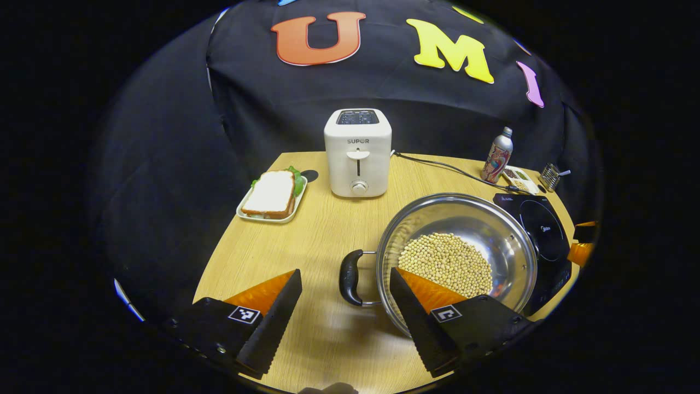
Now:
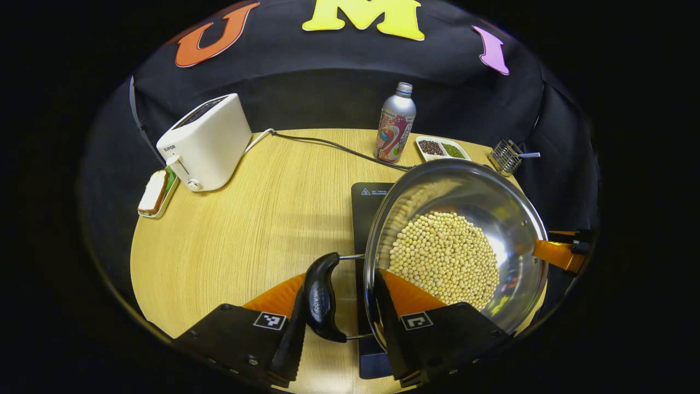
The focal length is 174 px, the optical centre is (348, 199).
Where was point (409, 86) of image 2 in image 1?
[510, 130]
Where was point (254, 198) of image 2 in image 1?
hidden
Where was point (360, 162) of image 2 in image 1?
[475, 182]
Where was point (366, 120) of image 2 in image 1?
[458, 150]
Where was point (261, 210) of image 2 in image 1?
hidden
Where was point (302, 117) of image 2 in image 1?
[412, 143]
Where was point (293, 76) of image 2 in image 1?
[410, 106]
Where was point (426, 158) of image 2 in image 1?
[512, 181]
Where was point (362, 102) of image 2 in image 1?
[457, 135]
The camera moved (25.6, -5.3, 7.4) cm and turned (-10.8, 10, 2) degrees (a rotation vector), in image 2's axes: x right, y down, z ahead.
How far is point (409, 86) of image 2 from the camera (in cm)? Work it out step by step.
Same point in image 1: (510, 130)
Lens distortion: too large to triangulate
Depth ≈ 21.5 cm
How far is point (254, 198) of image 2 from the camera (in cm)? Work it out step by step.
Same point in image 1: hidden, so can't triangulate
Depth ≈ 28.3 cm
